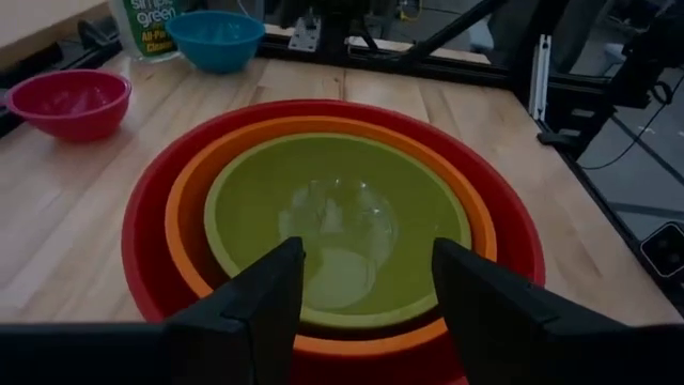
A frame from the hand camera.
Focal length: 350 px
**Question:** What's the z-distance of the orange bowl seen at <184, 231> from the camera in inches? Roughly is fine. Use a full sentence.
**Answer:** The orange bowl seen at <184, 231> appears at a camera distance of 8 inches.

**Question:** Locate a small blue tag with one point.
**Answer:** I don't see a small blue tag.

**Question:** Locate the lime green bowl and estimate the distance from the camera (inches).
**Answer:** <342, 209>, 12 inches

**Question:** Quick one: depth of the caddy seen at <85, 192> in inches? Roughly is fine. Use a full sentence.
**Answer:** I don't see the caddy anywhere in the frame.

